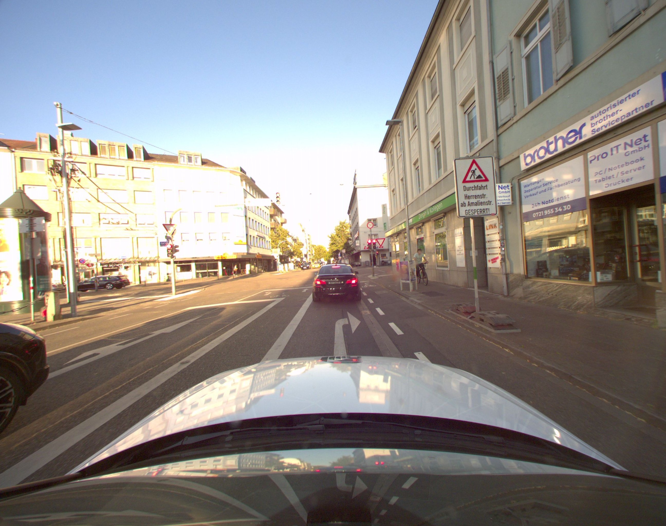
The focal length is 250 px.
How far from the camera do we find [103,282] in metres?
25.2

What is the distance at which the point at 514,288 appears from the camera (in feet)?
23.5

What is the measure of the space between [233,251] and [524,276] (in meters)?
38.1

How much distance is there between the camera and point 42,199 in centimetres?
3011

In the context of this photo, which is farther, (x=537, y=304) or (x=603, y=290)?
(x=537, y=304)

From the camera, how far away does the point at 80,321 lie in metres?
8.90

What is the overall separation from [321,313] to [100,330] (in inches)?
235

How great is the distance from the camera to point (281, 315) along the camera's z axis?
7340 millimetres

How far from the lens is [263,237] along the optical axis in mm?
50940

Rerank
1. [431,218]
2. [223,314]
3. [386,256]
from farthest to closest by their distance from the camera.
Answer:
[386,256], [431,218], [223,314]

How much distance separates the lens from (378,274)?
2294 cm

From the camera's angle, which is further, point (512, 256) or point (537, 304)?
point (512, 256)

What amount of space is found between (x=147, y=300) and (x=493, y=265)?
16.6 m

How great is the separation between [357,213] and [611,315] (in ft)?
169

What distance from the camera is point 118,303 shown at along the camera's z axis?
1281 centimetres

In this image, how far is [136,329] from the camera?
6457mm

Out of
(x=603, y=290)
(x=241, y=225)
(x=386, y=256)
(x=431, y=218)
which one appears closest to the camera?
(x=603, y=290)

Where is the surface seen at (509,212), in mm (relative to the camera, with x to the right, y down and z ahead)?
(4991, -1408, 7249)

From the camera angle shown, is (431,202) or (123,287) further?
(123,287)

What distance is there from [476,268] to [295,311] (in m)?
7.15

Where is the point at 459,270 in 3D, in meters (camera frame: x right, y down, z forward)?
(5.05, 0.35, 10.37)

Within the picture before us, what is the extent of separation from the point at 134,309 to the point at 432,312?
12.4m

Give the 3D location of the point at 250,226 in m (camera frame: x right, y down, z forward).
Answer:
(-15.20, -6.08, 43.65)
